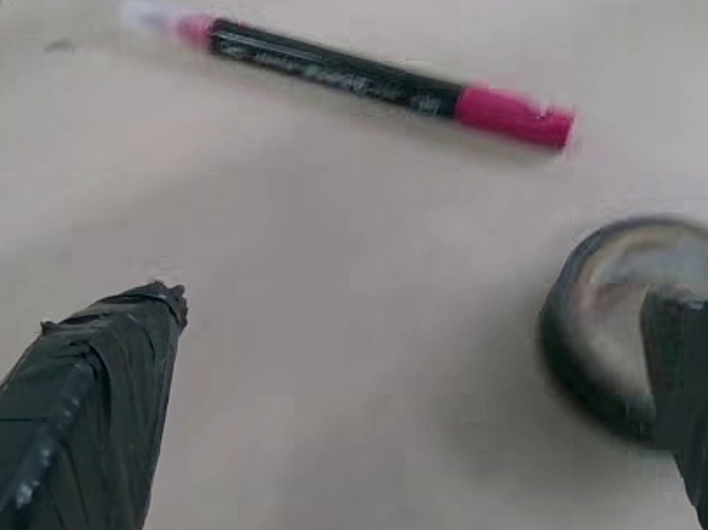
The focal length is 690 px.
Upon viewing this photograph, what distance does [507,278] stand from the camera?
160 mm

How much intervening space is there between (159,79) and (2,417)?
0.157 metres

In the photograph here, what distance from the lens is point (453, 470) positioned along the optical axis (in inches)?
5.26

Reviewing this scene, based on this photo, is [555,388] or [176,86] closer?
[555,388]

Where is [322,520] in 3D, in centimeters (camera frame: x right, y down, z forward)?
(-0.6, 4.7, 12.5)

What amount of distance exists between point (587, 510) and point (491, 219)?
2.83 inches

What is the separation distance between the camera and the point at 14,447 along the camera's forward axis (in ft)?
0.195

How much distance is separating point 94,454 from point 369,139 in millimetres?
134

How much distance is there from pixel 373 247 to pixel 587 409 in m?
0.060

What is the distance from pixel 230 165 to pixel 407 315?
0.064 metres

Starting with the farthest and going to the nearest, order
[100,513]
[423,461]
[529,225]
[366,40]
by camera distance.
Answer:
[366,40]
[529,225]
[423,461]
[100,513]

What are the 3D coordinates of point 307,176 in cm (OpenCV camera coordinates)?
(-1.2, -2.3, 17.9)

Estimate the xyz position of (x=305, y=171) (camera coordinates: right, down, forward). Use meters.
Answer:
(-0.013, -0.025, 0.180)

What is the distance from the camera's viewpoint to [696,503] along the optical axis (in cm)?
8.6

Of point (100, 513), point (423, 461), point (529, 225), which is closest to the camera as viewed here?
point (100, 513)

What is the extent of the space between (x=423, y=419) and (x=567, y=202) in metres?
0.071

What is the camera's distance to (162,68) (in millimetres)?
204

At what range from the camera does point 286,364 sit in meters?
0.145

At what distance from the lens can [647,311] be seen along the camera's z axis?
0.332 ft

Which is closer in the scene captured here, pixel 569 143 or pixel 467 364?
pixel 467 364

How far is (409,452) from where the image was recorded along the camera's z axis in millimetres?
135

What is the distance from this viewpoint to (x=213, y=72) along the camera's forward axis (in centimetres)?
20.3

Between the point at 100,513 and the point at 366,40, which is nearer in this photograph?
the point at 100,513
